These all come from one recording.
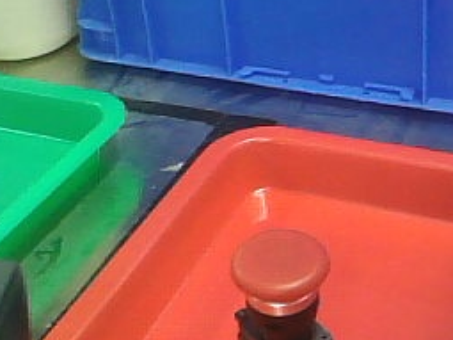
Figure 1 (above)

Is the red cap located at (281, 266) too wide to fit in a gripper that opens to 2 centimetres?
Yes.
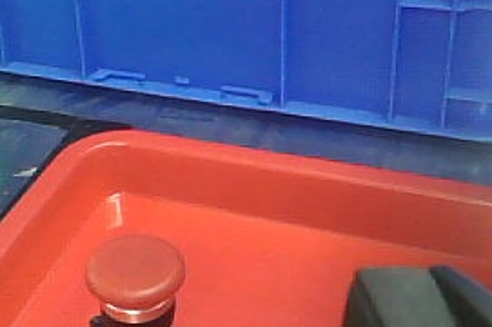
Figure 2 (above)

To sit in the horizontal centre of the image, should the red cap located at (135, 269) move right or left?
right
